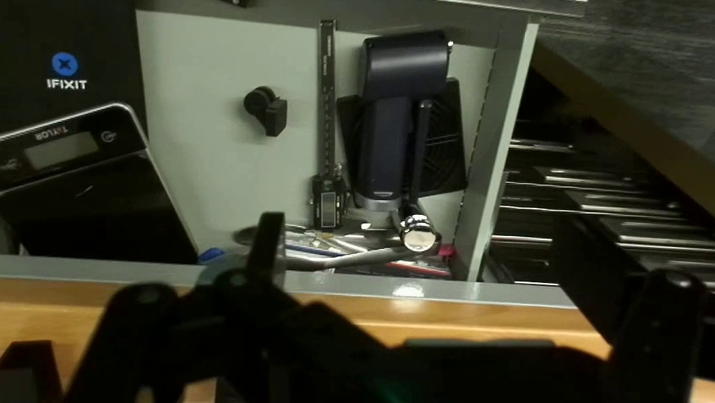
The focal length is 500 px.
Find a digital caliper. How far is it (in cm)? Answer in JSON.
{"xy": [328, 97], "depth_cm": 50.5}
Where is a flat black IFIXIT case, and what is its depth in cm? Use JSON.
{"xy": [51, 11], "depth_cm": 43.4}
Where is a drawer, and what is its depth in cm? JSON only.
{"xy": [503, 144], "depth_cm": 48.3}
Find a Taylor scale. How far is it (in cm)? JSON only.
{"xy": [93, 199], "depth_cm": 48.8}
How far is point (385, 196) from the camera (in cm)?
49.5
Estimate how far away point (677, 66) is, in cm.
135.3
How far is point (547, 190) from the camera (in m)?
0.75
